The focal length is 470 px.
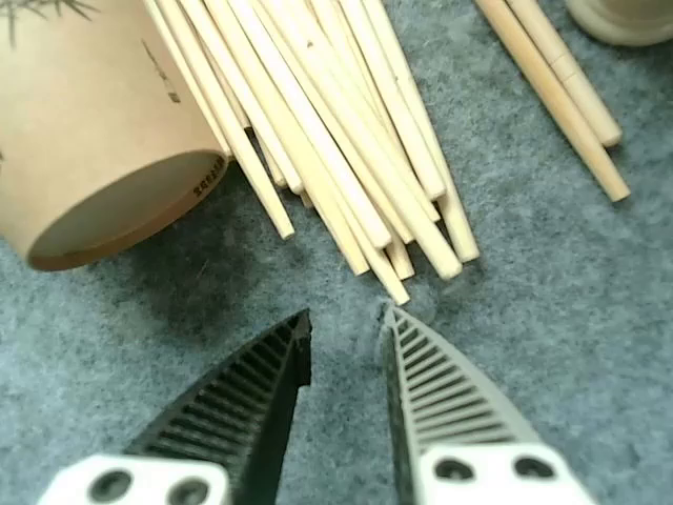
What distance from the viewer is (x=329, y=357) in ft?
0.434

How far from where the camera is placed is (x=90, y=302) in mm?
145

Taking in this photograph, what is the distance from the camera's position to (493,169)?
0.128 metres

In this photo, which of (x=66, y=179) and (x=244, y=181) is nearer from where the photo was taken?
(x=66, y=179)

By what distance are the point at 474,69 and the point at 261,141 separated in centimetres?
6.2

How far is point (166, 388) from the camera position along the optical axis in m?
0.139

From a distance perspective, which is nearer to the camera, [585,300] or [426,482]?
[426,482]

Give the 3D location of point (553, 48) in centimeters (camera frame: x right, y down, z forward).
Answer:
(5.6, -5.3, 12.4)

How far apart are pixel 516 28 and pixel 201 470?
0.415 ft

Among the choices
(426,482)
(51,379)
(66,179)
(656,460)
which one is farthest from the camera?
(51,379)

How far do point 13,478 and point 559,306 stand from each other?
0.171 meters

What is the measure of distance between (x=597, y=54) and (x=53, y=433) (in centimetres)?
19.0

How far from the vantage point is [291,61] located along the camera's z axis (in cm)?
13.1

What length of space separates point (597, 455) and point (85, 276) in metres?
0.152

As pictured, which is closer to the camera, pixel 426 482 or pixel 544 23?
pixel 426 482

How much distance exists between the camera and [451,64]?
13.0cm

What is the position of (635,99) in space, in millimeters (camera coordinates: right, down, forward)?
(77, -40, 123)

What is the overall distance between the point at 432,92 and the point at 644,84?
5.4 cm

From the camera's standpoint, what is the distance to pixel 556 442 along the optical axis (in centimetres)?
12.3

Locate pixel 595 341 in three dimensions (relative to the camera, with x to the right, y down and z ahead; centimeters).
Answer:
(6.7, 2.3, 12.2)

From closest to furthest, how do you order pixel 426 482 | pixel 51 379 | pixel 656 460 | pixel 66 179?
pixel 426 482 → pixel 66 179 → pixel 656 460 → pixel 51 379

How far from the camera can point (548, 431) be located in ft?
0.406

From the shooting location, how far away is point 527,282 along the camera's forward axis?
0.413ft
